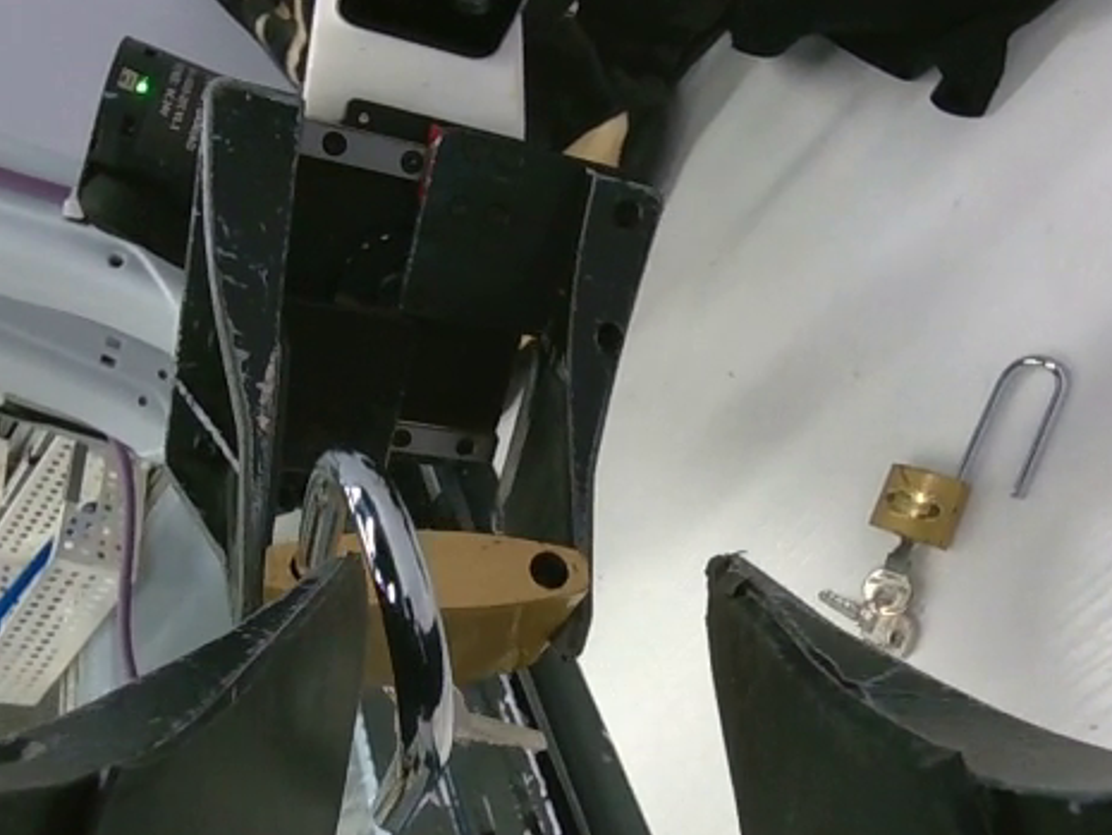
Does the width of the small lock at (921, 501) exceed 0.05 m?
Options: Yes | No
=> No
Tell me the distance from the viewpoint to the small lock at (921, 501).
Options: 0.104 m | 0.189 m | 0.345 m
=> 0.345 m
